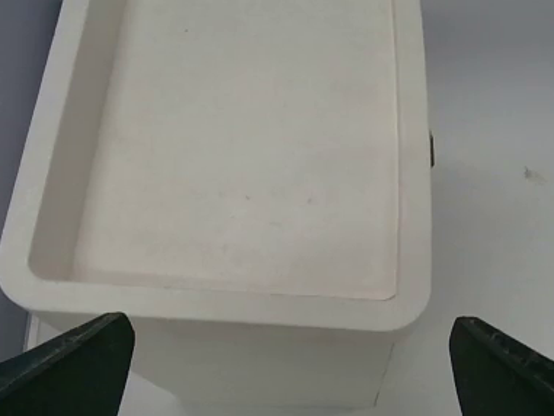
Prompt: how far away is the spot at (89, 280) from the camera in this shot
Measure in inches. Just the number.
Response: 11.3

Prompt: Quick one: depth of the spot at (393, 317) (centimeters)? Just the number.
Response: 24.8

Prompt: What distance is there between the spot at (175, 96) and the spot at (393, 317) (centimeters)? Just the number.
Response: 17.7

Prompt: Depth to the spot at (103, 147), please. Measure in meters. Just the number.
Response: 0.319

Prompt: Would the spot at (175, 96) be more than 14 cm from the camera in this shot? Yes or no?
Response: yes

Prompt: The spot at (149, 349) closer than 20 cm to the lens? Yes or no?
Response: no

